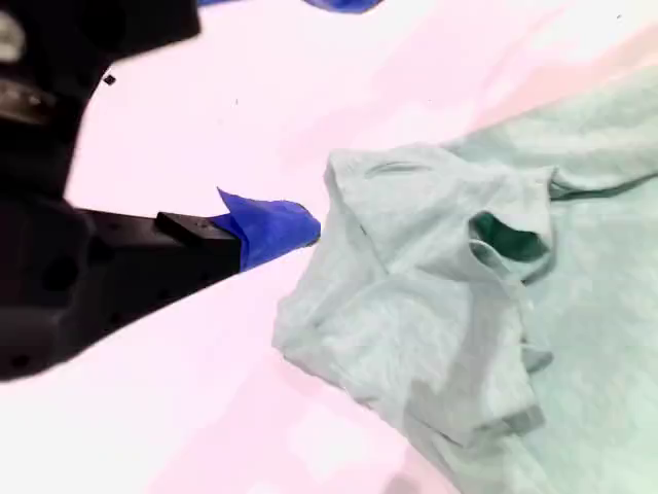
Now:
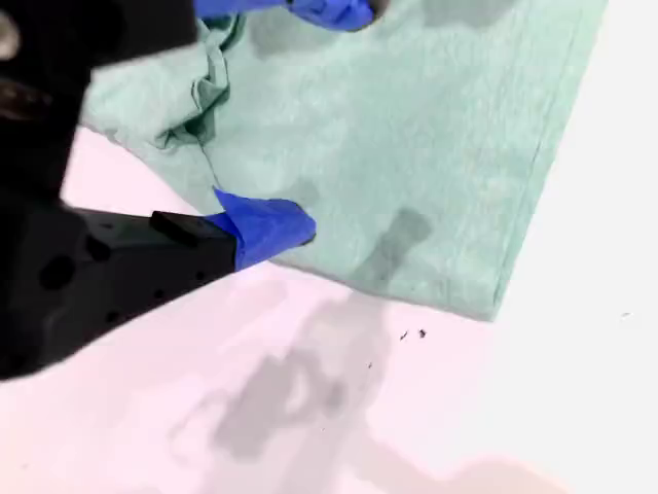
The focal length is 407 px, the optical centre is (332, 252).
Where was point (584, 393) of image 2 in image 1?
out of view
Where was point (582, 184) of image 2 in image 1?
out of view
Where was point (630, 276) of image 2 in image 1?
out of view
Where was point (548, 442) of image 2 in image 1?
out of view
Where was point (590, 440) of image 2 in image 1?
out of view
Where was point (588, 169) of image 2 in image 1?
out of view
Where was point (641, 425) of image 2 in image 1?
out of view
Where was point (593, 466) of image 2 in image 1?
out of view
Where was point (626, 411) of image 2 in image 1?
out of view
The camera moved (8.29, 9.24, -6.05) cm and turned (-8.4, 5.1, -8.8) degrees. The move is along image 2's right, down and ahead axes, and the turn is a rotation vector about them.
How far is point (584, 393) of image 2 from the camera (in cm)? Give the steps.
Match in image 1: out of view, so can't triangulate
Estimated depth ≈ 9.9 cm
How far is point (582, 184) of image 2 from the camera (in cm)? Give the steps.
Match in image 1: out of view, so can't triangulate
Estimated depth ≈ 10.6 cm
